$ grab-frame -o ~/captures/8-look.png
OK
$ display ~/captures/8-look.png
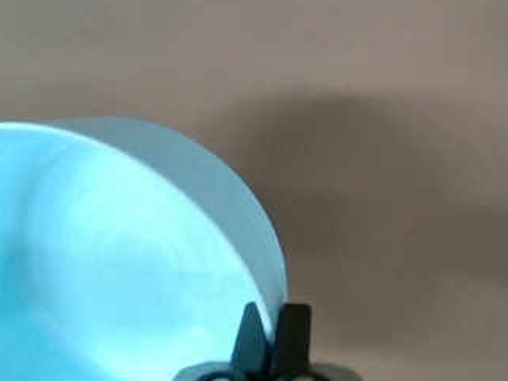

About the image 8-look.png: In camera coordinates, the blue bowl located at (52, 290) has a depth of 0.209 m.
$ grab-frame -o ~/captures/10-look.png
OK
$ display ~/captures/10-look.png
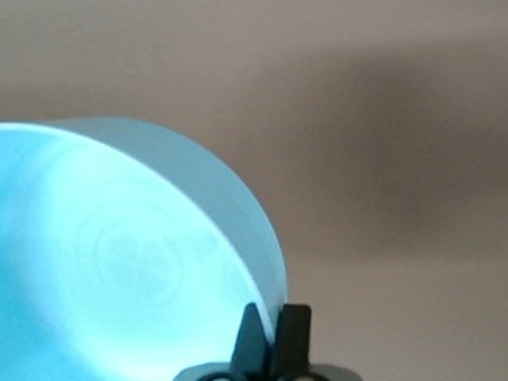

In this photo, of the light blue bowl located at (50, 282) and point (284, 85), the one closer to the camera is the light blue bowl located at (50, 282).
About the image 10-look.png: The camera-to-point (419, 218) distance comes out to 0.337 m.
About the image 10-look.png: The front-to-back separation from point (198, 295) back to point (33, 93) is 0.165 m.
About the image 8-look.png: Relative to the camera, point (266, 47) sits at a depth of 0.237 m.
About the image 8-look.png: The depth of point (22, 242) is 0.204 m.
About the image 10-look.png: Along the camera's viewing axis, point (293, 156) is 0.340 m out.
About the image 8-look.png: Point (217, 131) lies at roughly 0.258 m from the camera.
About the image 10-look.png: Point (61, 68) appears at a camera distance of 0.352 m.
